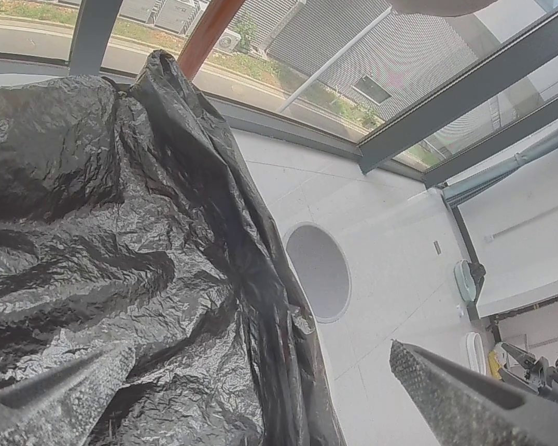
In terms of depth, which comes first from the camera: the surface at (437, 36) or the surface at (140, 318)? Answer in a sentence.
Of the surface at (437, 36) and the surface at (140, 318), nearest the camera position is the surface at (140, 318).

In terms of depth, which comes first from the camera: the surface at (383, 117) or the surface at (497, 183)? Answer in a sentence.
Of the surface at (383, 117) and the surface at (497, 183), nearest the camera position is the surface at (383, 117).

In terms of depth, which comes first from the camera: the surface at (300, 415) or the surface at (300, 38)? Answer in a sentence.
Of the surface at (300, 415) and the surface at (300, 38), nearest the camera position is the surface at (300, 415).

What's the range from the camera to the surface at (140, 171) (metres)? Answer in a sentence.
From where the picture was taken, the surface at (140, 171) is about 0.151 m away.

